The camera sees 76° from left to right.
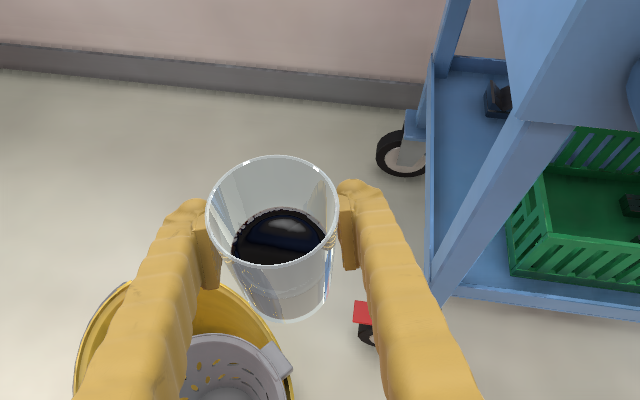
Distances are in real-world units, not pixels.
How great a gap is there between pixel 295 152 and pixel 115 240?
1.669 ft

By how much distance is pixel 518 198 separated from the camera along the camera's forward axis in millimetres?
364

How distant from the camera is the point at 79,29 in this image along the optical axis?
117.9 centimetres

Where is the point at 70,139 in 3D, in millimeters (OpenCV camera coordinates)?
(-715, -173, 1178)

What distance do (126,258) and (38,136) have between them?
52.2 centimetres

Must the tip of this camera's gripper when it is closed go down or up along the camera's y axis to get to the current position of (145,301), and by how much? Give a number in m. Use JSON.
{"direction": "down", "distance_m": 0.019}

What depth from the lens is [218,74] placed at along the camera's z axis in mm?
1225

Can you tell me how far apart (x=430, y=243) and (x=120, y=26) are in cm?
106.3

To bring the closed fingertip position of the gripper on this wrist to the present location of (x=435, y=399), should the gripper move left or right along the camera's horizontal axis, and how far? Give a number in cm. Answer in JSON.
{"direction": "right", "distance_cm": 4.7}

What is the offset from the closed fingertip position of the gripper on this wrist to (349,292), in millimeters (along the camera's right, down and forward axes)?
(90, 193, 692)

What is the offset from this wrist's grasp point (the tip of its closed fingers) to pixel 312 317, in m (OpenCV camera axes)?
(0.007, 0.241, 0.662)

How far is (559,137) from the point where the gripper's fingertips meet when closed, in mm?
216

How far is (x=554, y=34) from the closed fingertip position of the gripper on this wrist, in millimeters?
191

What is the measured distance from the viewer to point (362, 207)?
204 mm

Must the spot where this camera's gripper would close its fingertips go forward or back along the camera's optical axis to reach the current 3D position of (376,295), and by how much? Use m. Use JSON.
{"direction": "back", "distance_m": 0.105}

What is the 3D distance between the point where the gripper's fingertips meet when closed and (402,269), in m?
0.109

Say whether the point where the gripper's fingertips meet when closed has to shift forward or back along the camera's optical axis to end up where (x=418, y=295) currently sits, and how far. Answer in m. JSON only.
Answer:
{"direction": "back", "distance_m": 0.111}

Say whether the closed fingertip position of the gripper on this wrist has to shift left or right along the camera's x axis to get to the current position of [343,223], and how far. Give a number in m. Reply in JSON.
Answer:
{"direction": "right", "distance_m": 0.035}

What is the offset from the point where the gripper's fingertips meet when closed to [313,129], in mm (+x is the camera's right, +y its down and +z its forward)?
(5, -219, 962)

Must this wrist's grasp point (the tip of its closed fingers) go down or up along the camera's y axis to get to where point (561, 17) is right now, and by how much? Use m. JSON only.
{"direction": "up", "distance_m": 0.115}
